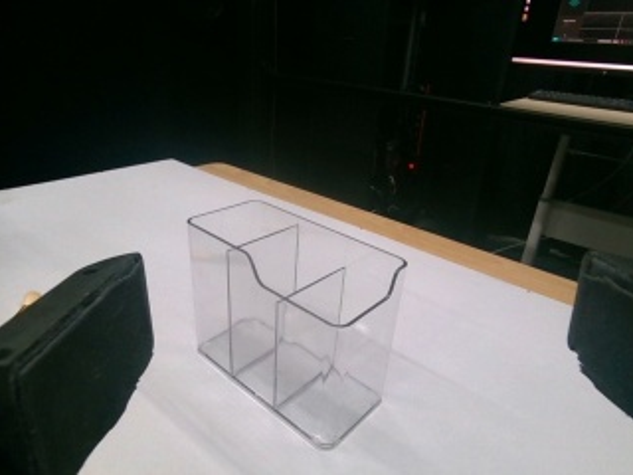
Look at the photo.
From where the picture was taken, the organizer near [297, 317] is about 9 in away.
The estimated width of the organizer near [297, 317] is 5 in.
